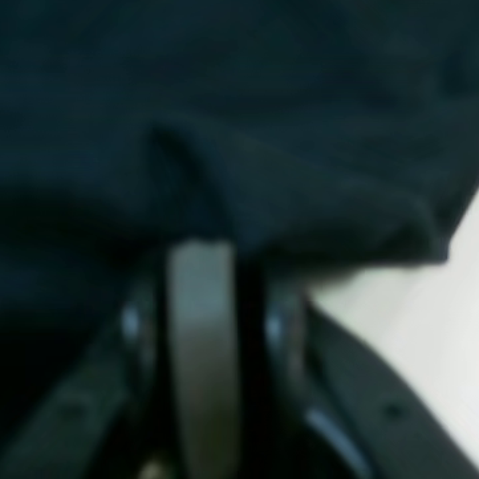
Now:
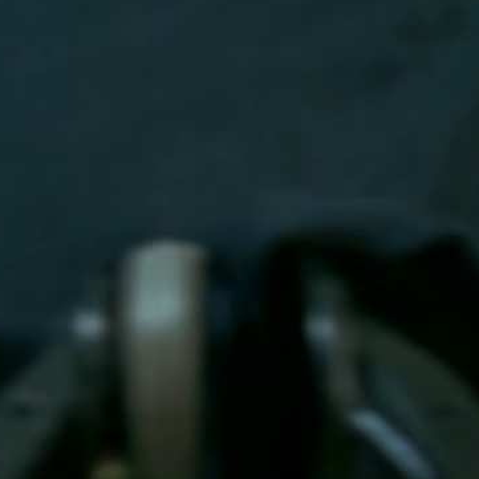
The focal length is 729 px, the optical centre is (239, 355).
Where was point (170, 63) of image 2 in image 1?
out of view
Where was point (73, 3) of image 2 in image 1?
out of view
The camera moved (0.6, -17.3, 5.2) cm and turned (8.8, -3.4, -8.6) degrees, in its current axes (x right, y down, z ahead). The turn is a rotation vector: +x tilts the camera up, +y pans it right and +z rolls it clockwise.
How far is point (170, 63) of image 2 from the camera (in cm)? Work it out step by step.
In image 1: out of view, so can't triangulate
Depth by eye ≈ 18.1 cm
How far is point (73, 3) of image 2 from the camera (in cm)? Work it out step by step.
In image 1: out of view, so can't triangulate
Depth by eye ≈ 18.5 cm
